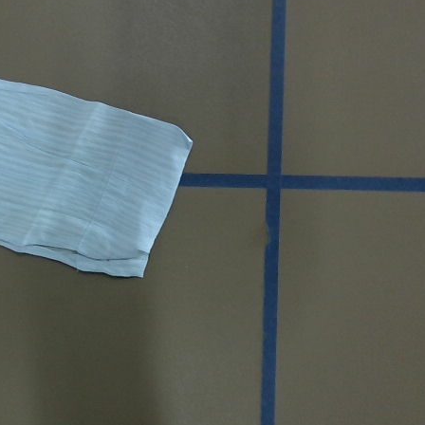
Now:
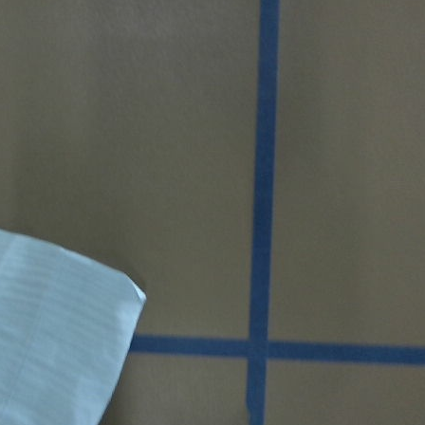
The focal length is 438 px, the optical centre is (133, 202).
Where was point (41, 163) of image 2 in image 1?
[115, 53]
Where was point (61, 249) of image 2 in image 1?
[129, 112]
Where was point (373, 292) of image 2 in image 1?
[358, 138]
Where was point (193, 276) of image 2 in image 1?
[225, 130]
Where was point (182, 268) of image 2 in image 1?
[217, 124]
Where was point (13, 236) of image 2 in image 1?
[95, 104]
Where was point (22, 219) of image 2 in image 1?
[101, 93]
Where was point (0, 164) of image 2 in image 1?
[86, 55]
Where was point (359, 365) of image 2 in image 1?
[349, 191]
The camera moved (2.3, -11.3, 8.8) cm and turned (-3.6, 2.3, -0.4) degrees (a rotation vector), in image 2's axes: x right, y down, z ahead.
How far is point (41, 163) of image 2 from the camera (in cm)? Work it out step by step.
In image 1: (115, 53)
Lens distortion: small
Corrected for the turn = (115, 53) rotated by (3.6, -2.3, 0.4) degrees = (98, 21)
Disparity in y = 21 - 163 = -142 px
Pixels from centre = 21 - 202 = -181 px
Depth = (focal length * move down - pixels from centre * move ahead) / disparity = (438 * (-11.3) - (-181) * 8.8) / (-142) = (-4949.4 - (-1592.8)) / (-142) = -3356.6 / (-142) = 23.6 cm
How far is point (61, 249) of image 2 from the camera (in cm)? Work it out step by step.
In image 1: (129, 112)
Lens distortion: small
Corrected for the turn = (129, 112) rotated by (3.6, -2.3, 0.4) degrees = (112, 83)
Disparity in y = 83 - 249 = -166 px
Pixels from centre = 83 - 202 = -119 px
Depth = (focal length * move down - pixels from centre * move ahead) / disparity = (438 * (-11.3) - (-119) * 8.8) / (-166) = (-4949.4 - (-1047.2)) / (-166) = -3902.2 / (-166) = 23.5 cm
